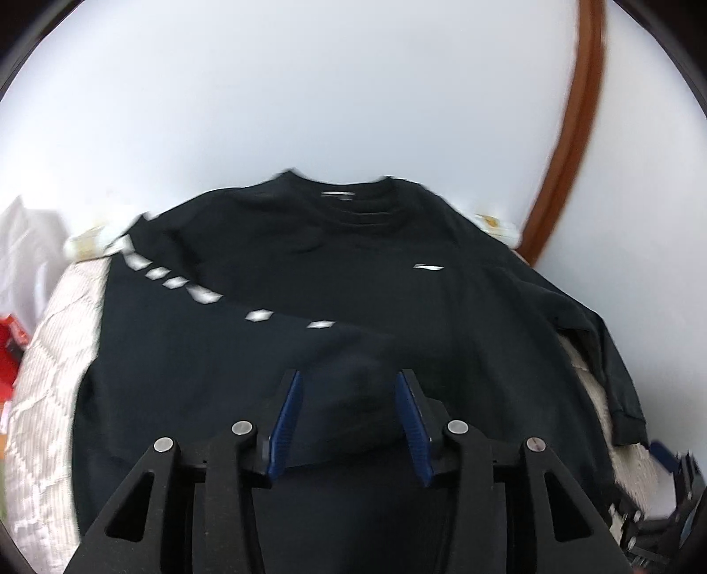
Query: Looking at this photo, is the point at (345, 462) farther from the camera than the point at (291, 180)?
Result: no
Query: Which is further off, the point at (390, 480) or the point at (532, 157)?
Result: the point at (532, 157)
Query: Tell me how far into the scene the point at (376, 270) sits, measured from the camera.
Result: about 33.0 centimetres
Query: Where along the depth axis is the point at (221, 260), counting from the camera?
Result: about 28.9 centimetres
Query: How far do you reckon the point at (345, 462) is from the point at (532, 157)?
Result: about 64.5 centimetres
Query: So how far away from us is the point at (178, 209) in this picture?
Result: about 29.3 centimetres
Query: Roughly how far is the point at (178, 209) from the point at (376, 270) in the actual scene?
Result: about 27.7 centimetres
